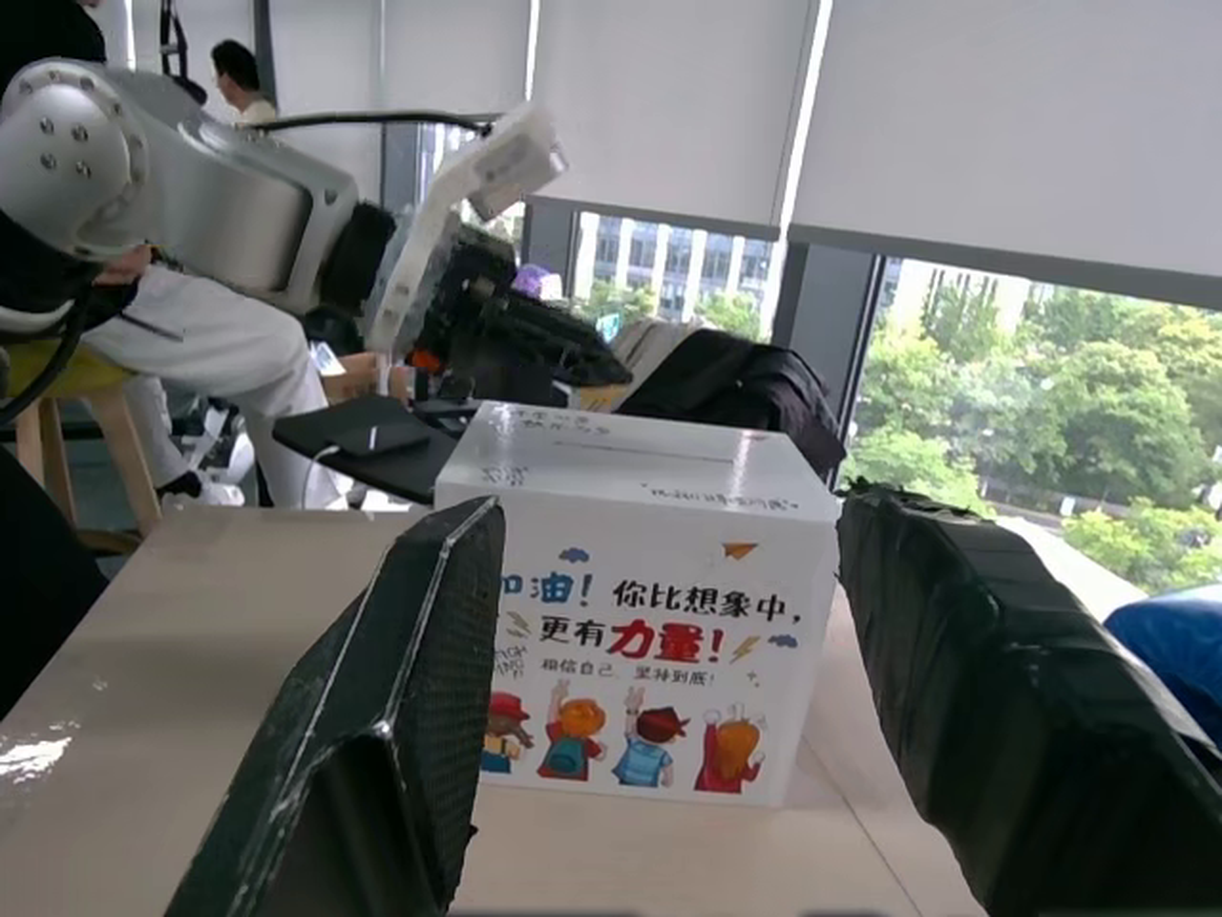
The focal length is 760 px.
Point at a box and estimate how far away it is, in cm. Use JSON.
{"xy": [642, 612], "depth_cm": 30.8}
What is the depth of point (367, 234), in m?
0.310
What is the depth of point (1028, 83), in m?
0.677
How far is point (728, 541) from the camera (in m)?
0.299
